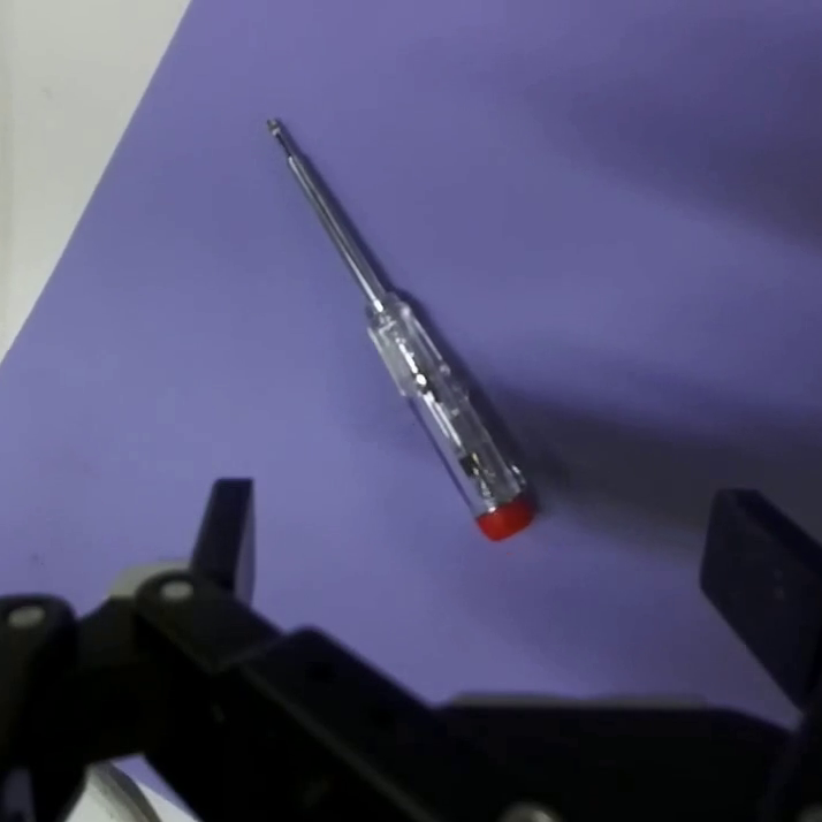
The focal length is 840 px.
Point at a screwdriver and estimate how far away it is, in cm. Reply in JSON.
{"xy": [443, 402], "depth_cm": 23.9}
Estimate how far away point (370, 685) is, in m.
0.090
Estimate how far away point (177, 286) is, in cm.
26.4
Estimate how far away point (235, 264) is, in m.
0.259
